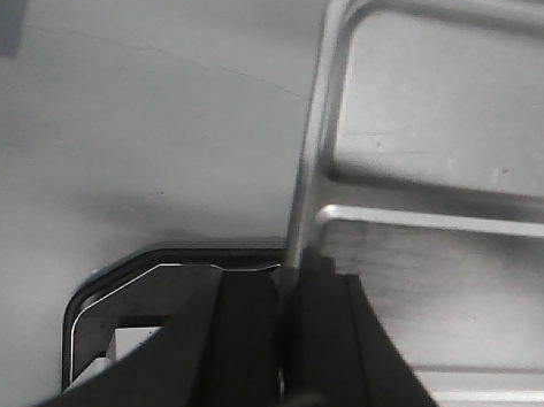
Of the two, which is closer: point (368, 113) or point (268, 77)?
point (368, 113)

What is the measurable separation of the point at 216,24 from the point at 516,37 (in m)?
0.807

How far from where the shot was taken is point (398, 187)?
0.517 feet

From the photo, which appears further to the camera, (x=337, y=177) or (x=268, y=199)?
(x=268, y=199)

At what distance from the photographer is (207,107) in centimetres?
93.1

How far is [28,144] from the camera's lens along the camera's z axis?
2.878 ft

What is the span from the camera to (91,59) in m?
0.893

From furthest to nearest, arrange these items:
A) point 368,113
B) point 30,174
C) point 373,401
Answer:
point 30,174, point 368,113, point 373,401

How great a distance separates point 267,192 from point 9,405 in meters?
0.557

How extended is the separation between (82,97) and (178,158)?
17.6 cm

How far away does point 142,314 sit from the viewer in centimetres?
85.5

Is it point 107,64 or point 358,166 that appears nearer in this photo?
point 358,166

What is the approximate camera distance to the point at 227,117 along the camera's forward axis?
94.0 cm

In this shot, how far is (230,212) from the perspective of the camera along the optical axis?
0.982 metres

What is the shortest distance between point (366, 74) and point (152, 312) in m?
0.762

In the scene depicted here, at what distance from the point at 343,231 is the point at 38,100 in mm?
835

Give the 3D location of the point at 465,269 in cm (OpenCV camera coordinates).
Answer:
(5.7, 1.9, 16.8)

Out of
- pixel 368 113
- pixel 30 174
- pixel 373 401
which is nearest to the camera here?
pixel 373 401

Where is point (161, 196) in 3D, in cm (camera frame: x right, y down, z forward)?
(-18.5, -1.3, 95.1)

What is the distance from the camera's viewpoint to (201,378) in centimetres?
8.5

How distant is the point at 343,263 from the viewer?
0.160 metres

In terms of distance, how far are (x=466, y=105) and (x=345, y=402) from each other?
10.2cm

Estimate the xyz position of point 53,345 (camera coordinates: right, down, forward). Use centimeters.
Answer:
(-37.2, 24.1, 98.0)
